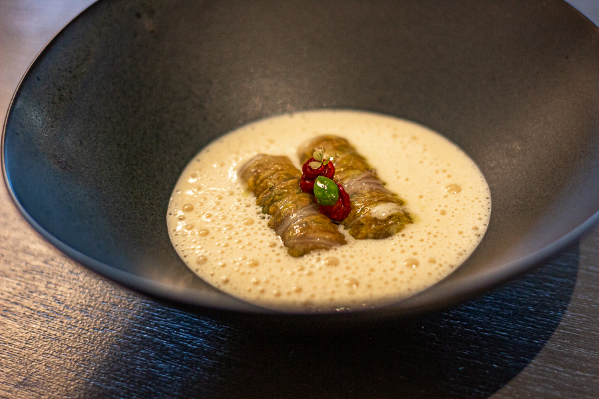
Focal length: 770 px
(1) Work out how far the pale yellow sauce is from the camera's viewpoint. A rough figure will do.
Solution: 29 centimetres or so.
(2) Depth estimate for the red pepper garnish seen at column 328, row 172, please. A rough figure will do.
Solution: 31 centimetres, roughly.
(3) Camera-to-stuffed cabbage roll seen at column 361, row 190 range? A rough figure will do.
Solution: About 32 centimetres.
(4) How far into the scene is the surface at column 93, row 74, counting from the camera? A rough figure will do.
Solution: Estimated at 32 centimetres.
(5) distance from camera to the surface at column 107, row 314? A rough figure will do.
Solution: About 29 centimetres from the camera.
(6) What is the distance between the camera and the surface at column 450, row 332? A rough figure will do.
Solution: I'd estimate 27 centimetres.
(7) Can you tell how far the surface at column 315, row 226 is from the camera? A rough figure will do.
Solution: 30 centimetres, roughly.
